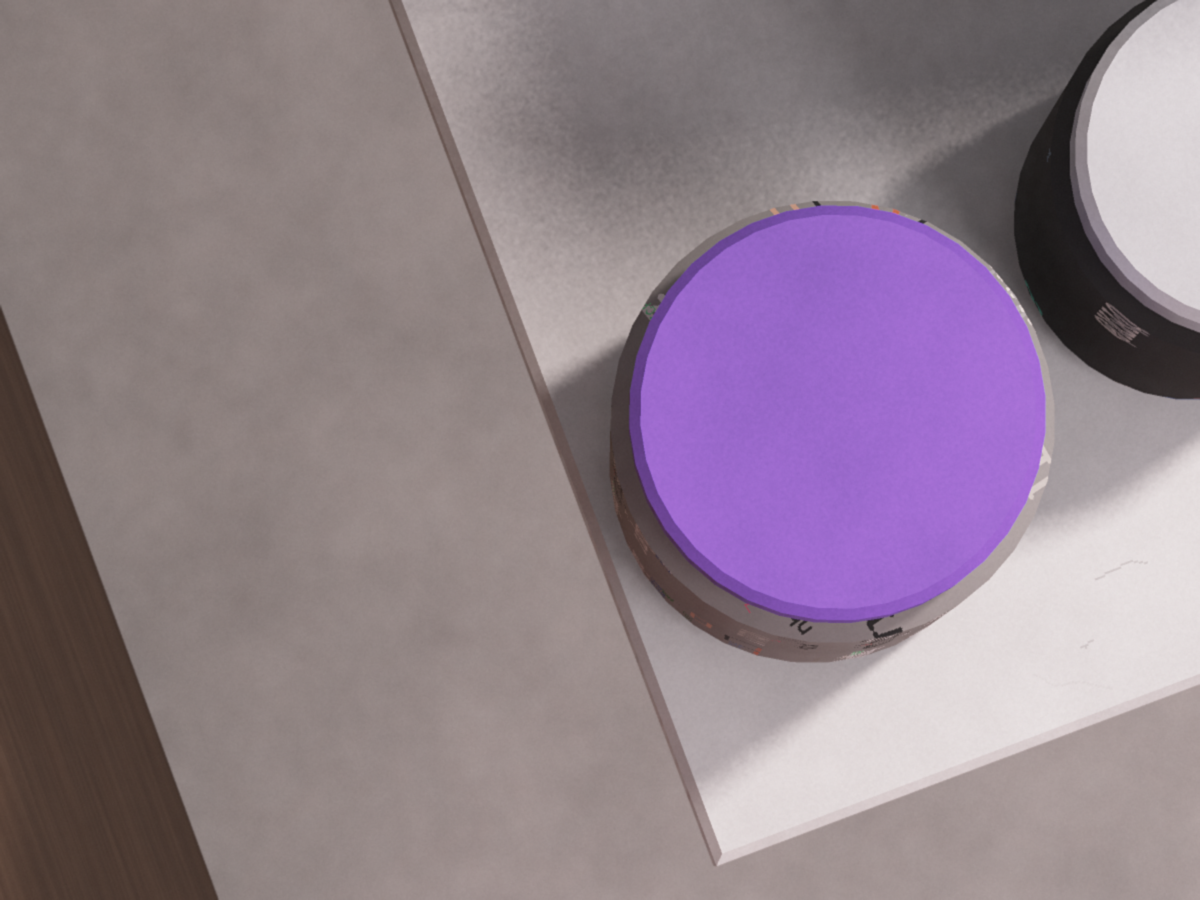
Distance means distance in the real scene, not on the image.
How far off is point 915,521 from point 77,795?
0.590 meters

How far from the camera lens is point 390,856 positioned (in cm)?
182.6

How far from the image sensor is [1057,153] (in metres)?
0.932

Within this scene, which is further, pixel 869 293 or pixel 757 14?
pixel 757 14

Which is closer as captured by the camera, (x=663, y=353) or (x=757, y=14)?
(x=663, y=353)

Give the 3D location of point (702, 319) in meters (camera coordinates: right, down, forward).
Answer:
(0.019, -0.024, 0.901)

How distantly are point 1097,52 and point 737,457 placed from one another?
10.8cm

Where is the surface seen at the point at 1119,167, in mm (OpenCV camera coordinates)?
(95, -52, 913)

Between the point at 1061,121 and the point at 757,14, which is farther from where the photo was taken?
the point at 757,14

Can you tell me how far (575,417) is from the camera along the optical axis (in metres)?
1.017

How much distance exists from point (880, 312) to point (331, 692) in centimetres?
94.8

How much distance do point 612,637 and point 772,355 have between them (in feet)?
3.072

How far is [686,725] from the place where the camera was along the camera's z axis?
101.2cm

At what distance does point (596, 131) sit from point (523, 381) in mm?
820

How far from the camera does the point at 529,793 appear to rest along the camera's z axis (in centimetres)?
182.8

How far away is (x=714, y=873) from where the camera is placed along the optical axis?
1826 mm

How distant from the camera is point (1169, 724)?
6.005 ft

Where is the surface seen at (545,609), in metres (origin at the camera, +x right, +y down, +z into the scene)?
(-0.020, 0.059, 1.834)

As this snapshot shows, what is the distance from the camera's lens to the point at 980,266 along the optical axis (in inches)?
35.57

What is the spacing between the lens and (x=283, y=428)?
1.839 m

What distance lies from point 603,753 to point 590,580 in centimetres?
6.4
